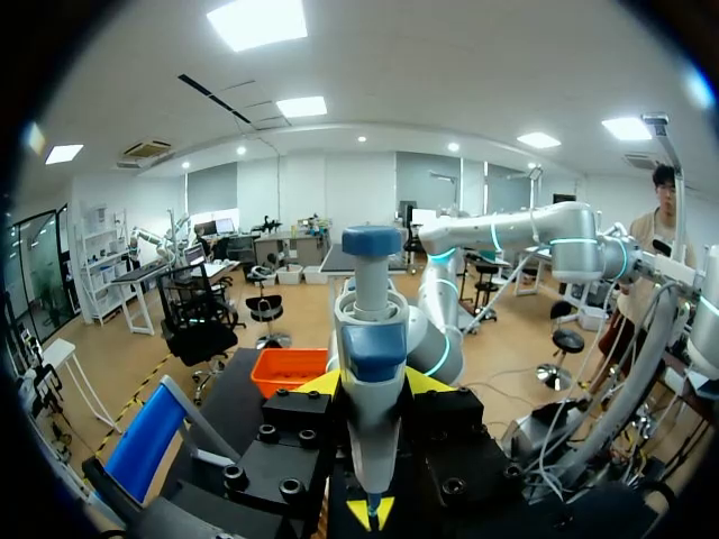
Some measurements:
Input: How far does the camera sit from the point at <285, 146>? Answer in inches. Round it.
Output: Looks like 158 inches.
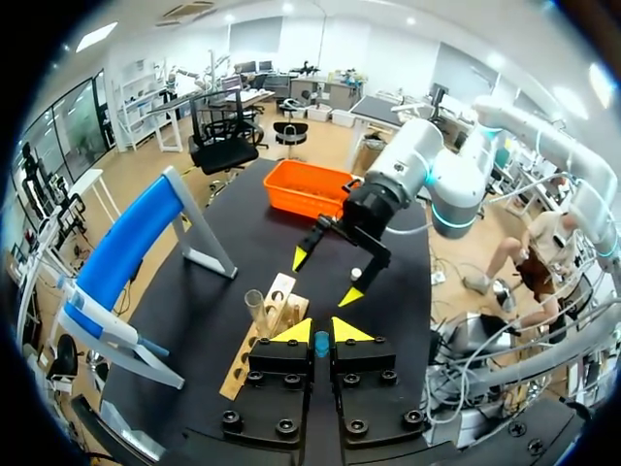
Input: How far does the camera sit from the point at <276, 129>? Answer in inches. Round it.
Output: Looks like 65 inches.
